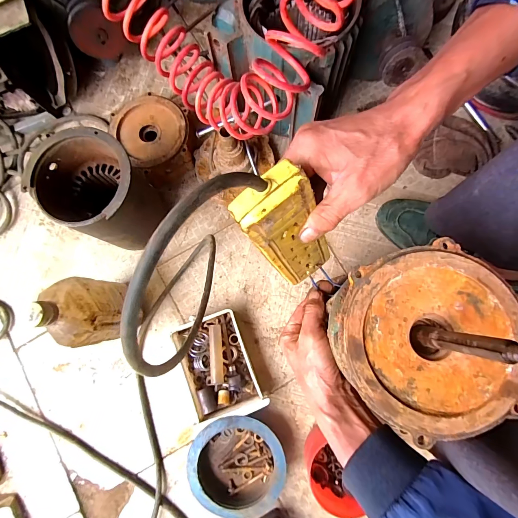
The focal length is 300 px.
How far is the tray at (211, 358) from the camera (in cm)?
51.6
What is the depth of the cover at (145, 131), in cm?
55.8
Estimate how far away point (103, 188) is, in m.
0.41
